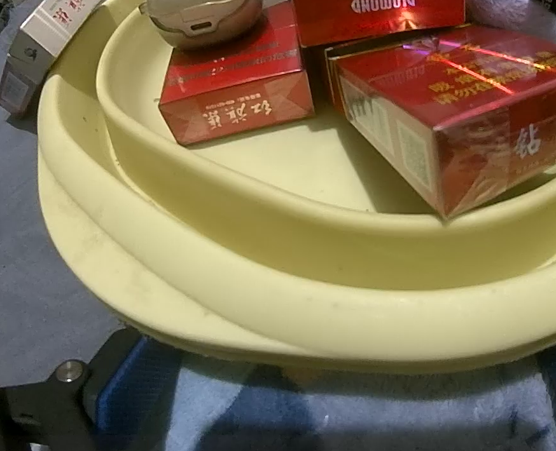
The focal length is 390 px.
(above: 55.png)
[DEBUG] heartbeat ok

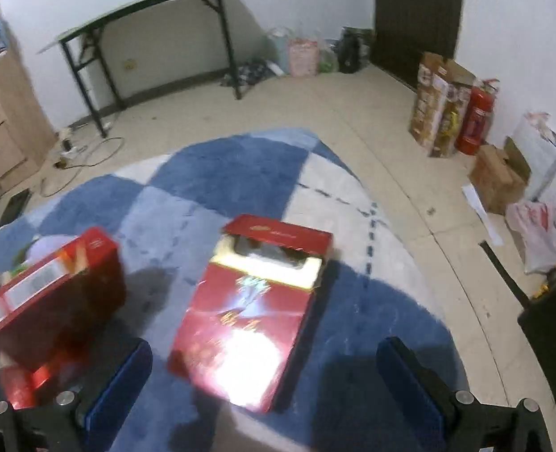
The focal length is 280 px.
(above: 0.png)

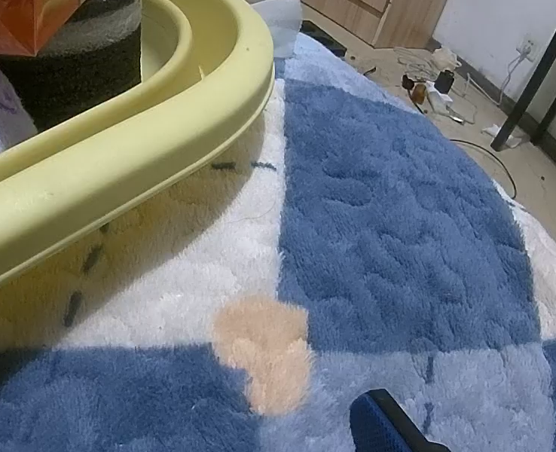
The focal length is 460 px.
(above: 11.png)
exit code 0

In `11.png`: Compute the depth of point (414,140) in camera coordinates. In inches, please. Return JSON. {"answer_in": 8.8}
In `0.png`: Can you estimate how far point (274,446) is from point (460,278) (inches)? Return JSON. {"answer_in": 28.6}
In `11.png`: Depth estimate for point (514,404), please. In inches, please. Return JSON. {"answer_in": 5.4}
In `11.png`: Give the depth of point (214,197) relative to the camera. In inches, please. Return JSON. {"answer_in": 6.2}
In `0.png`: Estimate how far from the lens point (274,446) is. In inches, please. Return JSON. {"answer_in": 4.8}
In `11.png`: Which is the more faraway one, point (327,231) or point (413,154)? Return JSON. {"answer": "point (413,154)"}
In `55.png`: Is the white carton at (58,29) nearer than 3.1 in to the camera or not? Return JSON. {"answer": false}
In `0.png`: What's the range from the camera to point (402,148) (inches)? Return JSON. {"answer_in": 39.6}
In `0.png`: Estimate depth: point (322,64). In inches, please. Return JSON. {"answer_in": 58.2}
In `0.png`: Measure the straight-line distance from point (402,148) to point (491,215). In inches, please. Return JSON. {"answer_in": 17.3}
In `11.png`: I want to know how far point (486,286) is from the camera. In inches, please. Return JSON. {"answer_in": 6.6}
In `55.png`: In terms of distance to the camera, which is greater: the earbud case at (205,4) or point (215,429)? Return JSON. {"answer": "earbud case at (205,4)"}
